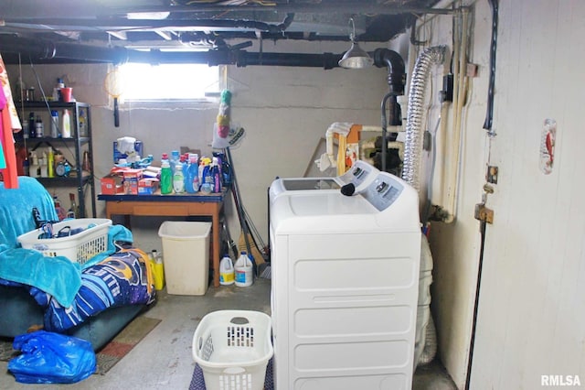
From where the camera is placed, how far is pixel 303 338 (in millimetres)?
1915

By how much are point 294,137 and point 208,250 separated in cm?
134

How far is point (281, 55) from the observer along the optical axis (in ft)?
12.8

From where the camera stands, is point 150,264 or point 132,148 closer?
point 150,264

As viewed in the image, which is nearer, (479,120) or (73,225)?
(479,120)

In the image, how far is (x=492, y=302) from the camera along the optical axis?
1965 millimetres

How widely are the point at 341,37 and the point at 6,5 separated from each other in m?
2.58

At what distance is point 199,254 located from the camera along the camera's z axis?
3.55 m

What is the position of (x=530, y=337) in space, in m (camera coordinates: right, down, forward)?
(0.90, 0.54, 1.65)

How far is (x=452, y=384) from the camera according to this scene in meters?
2.37

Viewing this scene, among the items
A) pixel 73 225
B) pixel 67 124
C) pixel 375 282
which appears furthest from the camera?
pixel 67 124

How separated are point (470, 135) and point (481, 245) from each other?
543mm

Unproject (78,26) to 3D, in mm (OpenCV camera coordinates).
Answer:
(-1278, -1005, 2600)

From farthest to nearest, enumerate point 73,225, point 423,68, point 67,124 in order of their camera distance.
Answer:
1. point 67,124
2. point 73,225
3. point 423,68

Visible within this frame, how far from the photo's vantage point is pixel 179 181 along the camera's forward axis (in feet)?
12.3

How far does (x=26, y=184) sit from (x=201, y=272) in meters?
1.43

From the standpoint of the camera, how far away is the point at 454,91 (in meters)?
2.24

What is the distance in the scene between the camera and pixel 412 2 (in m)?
2.56

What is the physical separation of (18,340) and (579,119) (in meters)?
2.92

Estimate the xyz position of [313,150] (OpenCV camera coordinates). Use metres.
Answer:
(0.21, -0.43, 4.19)

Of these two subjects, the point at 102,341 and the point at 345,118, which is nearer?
the point at 102,341

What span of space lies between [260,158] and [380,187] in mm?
2171

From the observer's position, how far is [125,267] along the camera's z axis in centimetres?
292
